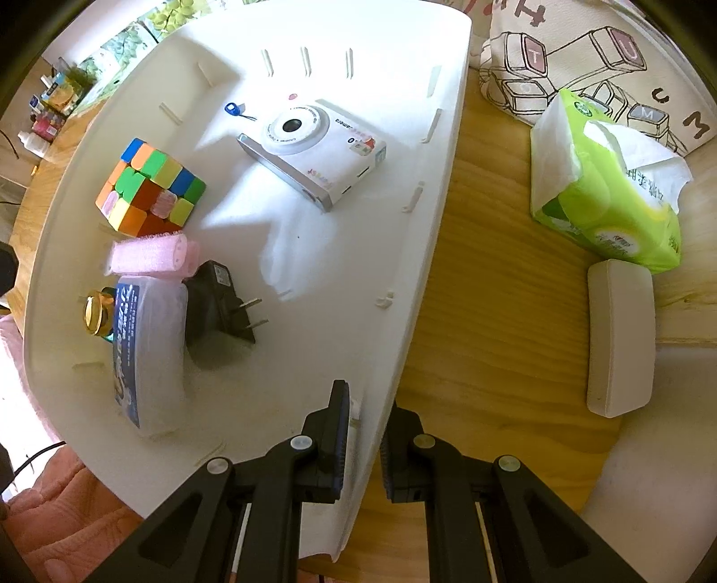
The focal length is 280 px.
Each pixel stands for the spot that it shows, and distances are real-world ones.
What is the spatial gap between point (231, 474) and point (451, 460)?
6.3cm

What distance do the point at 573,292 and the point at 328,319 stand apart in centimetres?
17.0

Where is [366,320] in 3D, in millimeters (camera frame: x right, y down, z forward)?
(2, 2, 154)

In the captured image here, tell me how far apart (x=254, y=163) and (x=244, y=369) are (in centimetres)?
14.2

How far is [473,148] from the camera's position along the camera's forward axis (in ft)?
0.54

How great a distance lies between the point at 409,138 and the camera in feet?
0.53

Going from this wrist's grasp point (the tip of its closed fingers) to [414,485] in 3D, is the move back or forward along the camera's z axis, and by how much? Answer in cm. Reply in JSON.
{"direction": "back", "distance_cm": 6.3}

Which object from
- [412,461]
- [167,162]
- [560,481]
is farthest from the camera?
[560,481]

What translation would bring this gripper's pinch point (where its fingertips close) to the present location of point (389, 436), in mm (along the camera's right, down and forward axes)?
(7, 2, -46)

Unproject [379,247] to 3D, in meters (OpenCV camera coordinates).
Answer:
(0.010, -0.040, 0.157)

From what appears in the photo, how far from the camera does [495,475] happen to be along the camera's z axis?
63 mm

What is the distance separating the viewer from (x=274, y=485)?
6.0 cm

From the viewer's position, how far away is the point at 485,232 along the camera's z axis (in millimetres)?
159

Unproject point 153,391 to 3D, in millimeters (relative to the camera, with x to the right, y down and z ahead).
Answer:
(-115, 41, 115)

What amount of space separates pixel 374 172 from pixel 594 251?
17.7cm

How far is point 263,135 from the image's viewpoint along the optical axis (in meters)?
0.14

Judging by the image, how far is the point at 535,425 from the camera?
0.489 feet

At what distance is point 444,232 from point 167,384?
0.19 meters

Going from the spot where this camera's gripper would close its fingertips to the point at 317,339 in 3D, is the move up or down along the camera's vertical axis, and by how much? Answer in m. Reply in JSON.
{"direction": "up", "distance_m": 0.024}

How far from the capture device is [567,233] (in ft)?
0.49

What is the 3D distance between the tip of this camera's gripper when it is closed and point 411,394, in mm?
37

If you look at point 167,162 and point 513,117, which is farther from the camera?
point 513,117

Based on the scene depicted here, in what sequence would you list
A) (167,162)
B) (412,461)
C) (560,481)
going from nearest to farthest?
1. (412,461)
2. (167,162)
3. (560,481)

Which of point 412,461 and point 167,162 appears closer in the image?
point 412,461

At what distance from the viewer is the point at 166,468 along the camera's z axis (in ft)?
0.49

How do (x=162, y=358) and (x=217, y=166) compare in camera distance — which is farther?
(x=217, y=166)

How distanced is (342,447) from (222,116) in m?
0.26
